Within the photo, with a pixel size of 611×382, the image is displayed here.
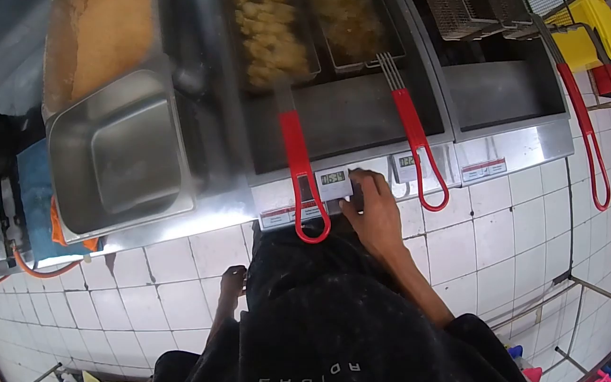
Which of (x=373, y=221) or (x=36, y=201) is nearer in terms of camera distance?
(x=373, y=221)

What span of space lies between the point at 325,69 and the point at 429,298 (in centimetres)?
49.6

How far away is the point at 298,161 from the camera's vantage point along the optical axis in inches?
17.54

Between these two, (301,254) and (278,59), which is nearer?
(301,254)

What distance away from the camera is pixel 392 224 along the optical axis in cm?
41.1

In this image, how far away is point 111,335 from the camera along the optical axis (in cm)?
143.9

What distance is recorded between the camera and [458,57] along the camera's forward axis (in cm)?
70.7

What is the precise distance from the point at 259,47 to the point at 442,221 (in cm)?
123.0

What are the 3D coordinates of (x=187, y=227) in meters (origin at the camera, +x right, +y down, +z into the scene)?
(-0.236, 0.073, 0.546)

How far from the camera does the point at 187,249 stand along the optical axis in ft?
4.698

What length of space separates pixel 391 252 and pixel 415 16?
463mm

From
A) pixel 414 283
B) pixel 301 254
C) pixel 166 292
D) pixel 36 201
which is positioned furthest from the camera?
pixel 166 292

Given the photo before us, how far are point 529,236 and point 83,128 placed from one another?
2109mm

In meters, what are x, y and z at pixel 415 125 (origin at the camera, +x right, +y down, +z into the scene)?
(0.178, -0.105, 0.438)

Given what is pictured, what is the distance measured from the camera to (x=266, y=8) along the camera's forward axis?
23.67 inches

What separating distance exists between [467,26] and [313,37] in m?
0.341

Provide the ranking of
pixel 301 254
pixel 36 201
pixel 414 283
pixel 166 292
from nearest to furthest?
pixel 414 283
pixel 301 254
pixel 36 201
pixel 166 292

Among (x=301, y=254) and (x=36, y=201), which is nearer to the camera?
(x=301, y=254)

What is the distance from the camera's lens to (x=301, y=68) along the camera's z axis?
1.984 ft

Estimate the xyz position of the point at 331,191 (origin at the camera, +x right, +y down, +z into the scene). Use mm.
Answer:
(45, 0, 498)

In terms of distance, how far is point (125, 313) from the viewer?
144.0 cm

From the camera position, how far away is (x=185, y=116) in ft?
1.817

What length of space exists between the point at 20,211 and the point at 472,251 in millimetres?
2010
